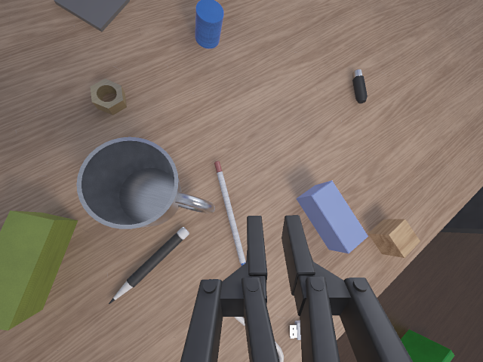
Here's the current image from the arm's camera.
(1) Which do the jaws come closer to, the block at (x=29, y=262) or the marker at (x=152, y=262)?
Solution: The marker.
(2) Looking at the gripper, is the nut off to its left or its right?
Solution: Left.
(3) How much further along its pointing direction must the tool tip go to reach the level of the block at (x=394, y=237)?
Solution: 10.8 centimeters.
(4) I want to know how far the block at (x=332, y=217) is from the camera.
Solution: 26.8 centimeters.
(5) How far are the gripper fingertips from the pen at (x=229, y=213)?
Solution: 16.7 centimeters.
